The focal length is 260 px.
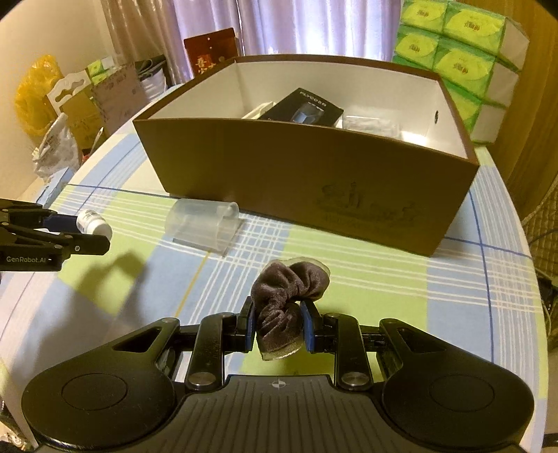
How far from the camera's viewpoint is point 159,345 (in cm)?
6.9

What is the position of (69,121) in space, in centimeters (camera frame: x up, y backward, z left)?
(58.3, -86.4, 102.2)

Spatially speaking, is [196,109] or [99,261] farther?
[196,109]

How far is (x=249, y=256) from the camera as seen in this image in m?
0.264

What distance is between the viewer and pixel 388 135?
1.108 feet

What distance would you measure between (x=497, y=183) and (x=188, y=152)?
17.06 inches

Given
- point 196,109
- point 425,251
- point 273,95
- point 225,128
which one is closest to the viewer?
point 225,128

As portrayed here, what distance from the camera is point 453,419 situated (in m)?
0.036

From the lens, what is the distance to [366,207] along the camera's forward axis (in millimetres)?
222

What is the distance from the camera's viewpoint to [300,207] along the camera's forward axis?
0.257 metres

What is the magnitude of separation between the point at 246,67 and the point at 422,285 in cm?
43.1

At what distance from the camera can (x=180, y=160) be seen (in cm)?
26.8

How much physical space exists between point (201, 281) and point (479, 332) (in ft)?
0.911

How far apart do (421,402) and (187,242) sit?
0.279 m

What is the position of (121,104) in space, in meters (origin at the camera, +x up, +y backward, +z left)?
(0.690, -1.011, 0.793)

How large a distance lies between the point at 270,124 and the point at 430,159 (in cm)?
12.3

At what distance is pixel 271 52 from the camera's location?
1186mm

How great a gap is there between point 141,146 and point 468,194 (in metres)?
0.569

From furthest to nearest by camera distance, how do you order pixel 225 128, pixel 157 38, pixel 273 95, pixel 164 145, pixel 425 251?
1. pixel 157 38
2. pixel 273 95
3. pixel 164 145
4. pixel 425 251
5. pixel 225 128

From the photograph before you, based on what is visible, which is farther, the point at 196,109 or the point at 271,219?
the point at 196,109

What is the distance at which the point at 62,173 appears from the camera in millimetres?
611

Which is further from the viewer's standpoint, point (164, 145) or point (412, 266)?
point (164, 145)

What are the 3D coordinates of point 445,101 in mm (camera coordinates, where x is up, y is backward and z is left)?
(173, -239, -206)
